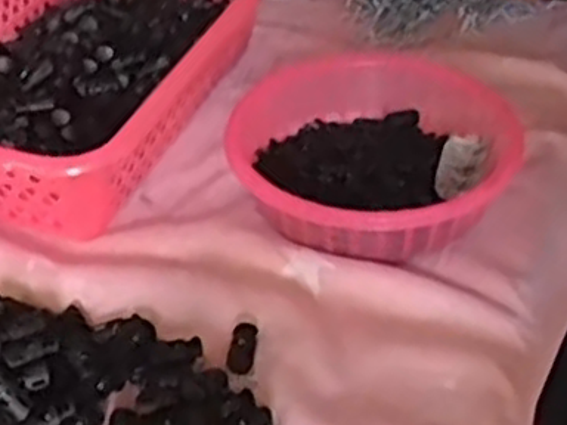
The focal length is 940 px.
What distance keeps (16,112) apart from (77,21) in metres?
0.087

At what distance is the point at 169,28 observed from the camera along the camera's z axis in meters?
0.656

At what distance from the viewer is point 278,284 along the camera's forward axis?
513mm

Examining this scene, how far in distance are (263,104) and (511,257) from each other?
7.24 inches

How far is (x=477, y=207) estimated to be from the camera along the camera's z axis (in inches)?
19.62

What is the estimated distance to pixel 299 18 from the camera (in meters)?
0.754

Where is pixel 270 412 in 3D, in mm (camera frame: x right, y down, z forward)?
(-6, 95, 446)

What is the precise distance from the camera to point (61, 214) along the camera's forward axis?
0.532 m

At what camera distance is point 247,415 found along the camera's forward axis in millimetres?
440

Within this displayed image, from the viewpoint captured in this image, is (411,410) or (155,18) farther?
(155,18)

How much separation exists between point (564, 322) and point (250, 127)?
9.74 inches

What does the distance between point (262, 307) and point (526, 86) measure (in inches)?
11.33

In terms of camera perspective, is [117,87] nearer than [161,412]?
No

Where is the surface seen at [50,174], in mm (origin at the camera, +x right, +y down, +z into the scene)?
(-122, -20, 498)

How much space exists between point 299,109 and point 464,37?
0.572 feet

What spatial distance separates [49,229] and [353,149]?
0.190m

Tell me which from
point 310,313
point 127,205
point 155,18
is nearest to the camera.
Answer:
point 310,313

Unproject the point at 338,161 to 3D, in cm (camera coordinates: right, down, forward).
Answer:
(3.4, -3.1, 57.4)

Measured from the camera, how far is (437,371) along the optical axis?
18.22 inches

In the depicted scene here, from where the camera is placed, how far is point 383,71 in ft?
1.983

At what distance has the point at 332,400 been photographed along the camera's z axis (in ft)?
1.485

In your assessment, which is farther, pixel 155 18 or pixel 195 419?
pixel 155 18

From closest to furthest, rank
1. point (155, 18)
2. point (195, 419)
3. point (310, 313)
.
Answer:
point (195, 419)
point (310, 313)
point (155, 18)
